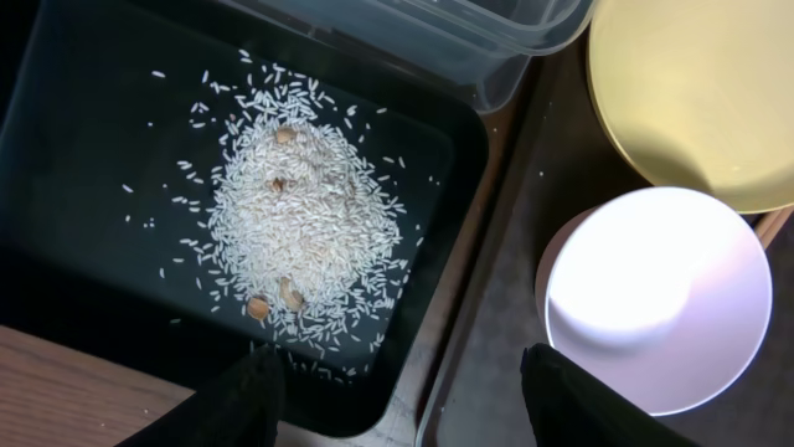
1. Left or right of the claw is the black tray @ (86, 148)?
left
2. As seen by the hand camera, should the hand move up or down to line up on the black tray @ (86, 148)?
up
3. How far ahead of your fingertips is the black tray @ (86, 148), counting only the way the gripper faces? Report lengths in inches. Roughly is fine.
6 inches
